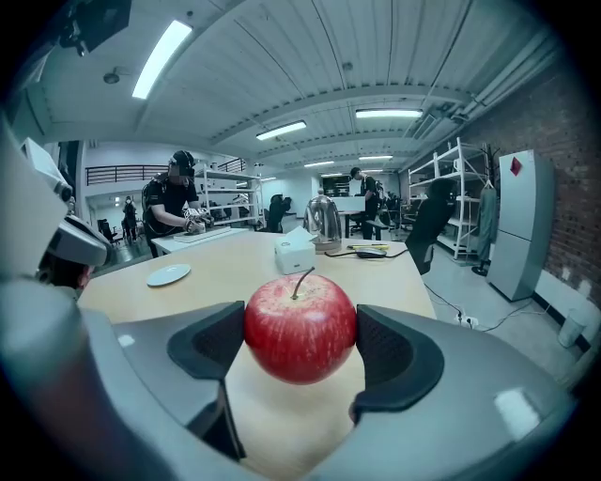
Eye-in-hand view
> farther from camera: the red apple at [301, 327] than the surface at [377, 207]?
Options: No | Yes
No
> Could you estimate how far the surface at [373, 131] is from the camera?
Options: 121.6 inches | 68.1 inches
121.6 inches
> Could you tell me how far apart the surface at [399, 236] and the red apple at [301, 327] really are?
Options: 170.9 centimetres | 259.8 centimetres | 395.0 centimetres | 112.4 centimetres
395.0 centimetres
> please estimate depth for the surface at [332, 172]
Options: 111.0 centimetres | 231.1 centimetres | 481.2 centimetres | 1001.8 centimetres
481.2 centimetres
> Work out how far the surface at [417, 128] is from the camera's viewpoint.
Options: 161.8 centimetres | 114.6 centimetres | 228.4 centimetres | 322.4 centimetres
228.4 centimetres
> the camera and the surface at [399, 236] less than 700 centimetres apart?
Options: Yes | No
Yes
